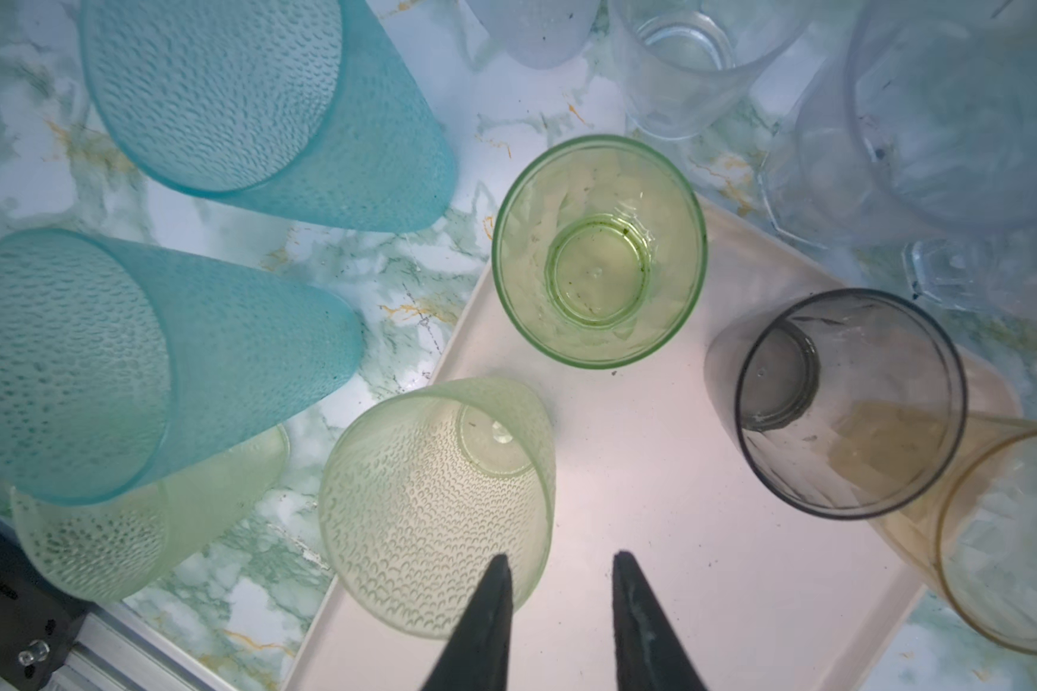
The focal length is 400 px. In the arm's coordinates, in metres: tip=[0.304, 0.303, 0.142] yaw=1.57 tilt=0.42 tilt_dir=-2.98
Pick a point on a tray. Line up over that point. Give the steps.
Tray: at (635, 464)
Going straight down, the gripper lands at: (571, 431)
Error right in the image ≈ 0.035 m
Error up in the image ≈ -0.017 m
Image right, in the arm's axes = (cos(yaw), sin(yaw)) = (cos(1.57), sin(1.57)) = (0.001, 1.000)
Image up, in the arm's axes = (-sin(yaw), cos(yaw)) = (-1.000, 0.001)
Move = error right × image right + error up × image up = 0.035 × (0.001, 1.000) + (-0.017) × (-1.000, 0.001) = (0.017, 0.035) m
New position = tip + move = (0.304, 0.303) + (0.017, 0.035) = (0.321, 0.338) m
Length of the move = √(0.017² + 0.035²) = 0.039 m
Lined up before moving (within 0.02 m)? 0.039 ≥ 0.02, so no
